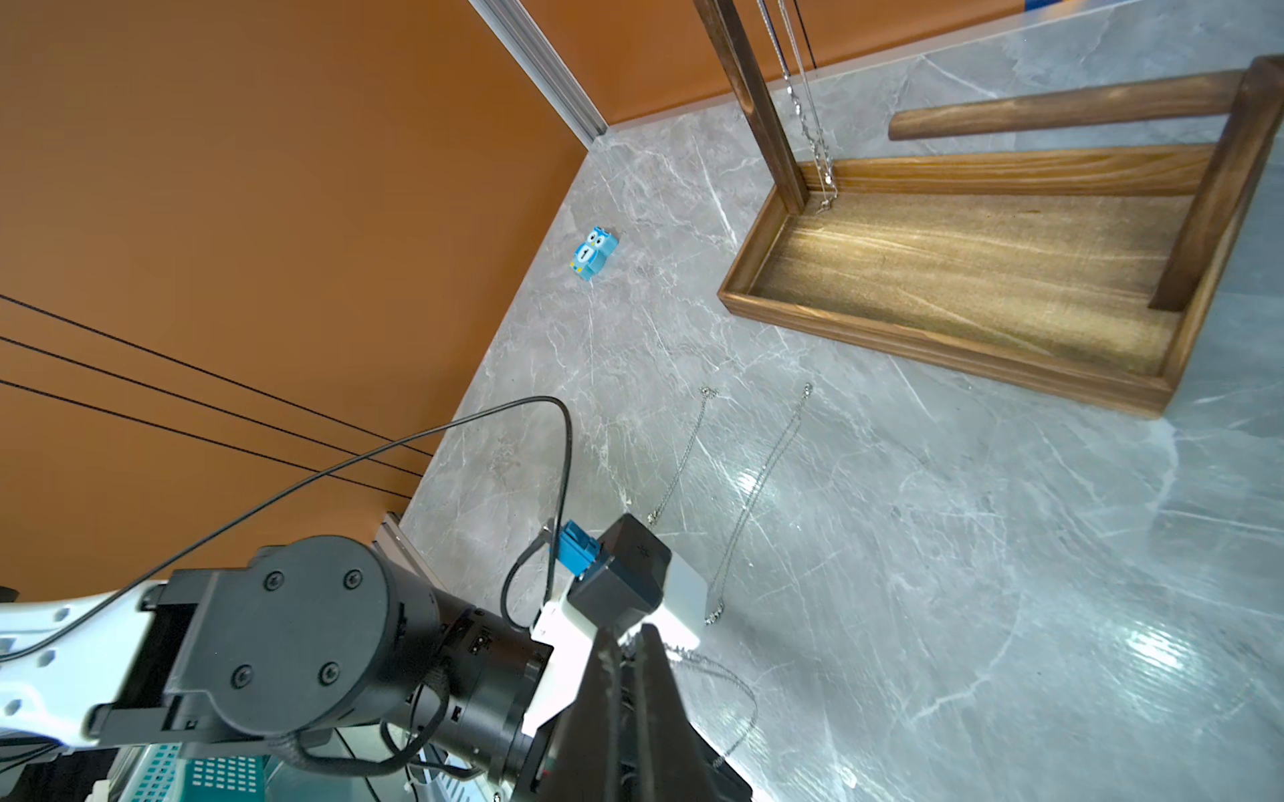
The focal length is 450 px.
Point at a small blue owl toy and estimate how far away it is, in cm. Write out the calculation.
Pixel: (599, 246)
Endpoints: (579, 275), (607, 232)
Size in pixels = sqrt((607 - 579)^2 + (275 - 232)^2) = 51 px
Actual size: about 6.9 cm
Distance = focal length * actual size / size in pixels = 450 * 6.9 / 51 = 60.9 cm
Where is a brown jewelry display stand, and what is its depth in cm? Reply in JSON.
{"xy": [1032, 271], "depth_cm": 32.3}
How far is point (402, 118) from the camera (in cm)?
64.3
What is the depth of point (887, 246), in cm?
39.7
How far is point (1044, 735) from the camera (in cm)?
23.7
